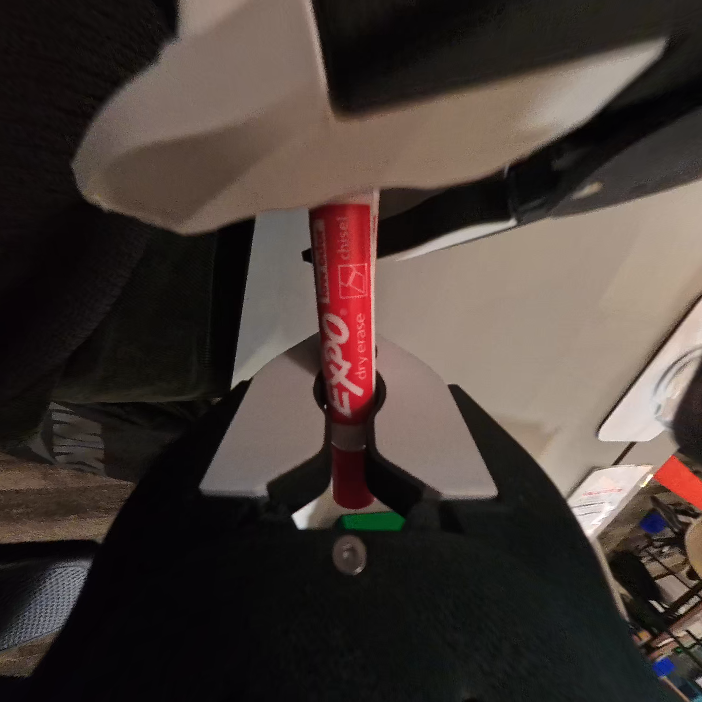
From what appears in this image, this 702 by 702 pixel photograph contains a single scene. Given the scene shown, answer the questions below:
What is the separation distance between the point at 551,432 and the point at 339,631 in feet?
1.36

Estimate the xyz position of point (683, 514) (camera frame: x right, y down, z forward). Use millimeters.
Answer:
(3693, 1813, 3271)

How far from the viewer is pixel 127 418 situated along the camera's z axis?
70.9cm

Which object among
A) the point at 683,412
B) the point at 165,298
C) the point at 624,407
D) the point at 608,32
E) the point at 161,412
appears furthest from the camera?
the point at 161,412

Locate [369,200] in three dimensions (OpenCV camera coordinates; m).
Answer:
(0.005, -0.038, 0.075)

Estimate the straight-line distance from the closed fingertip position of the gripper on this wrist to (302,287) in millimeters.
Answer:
62

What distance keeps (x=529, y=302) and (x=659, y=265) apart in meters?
0.15

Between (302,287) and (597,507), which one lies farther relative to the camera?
(597,507)

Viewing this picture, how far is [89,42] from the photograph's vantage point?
10.5 centimetres

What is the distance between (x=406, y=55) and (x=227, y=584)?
0.245 feet

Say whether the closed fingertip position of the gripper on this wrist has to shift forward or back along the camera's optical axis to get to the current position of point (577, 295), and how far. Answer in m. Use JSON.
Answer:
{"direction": "forward", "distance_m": 0.122}

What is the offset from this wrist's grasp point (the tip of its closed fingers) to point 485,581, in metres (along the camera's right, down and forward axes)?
(0.022, 0.044, -0.098)

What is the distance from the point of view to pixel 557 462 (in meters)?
0.41

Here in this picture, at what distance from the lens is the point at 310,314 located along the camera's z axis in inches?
7.77

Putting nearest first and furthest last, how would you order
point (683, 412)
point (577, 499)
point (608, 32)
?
point (608, 32)
point (683, 412)
point (577, 499)

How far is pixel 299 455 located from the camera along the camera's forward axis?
0.07m

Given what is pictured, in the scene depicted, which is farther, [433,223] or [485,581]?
[433,223]

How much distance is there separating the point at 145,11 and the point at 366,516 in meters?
0.38

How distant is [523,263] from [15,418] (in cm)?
38.6

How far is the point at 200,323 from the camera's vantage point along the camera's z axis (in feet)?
0.74

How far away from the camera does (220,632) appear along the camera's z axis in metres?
0.04

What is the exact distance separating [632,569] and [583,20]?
534.3 cm

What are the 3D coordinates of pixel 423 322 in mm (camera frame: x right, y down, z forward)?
(57, -22, 230)

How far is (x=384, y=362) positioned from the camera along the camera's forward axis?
108 mm

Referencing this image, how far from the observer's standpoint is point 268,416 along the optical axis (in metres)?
0.08

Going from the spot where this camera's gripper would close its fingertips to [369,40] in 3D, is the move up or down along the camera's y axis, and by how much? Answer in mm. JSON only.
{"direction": "up", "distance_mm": 27}

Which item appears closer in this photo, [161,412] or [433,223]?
[433,223]
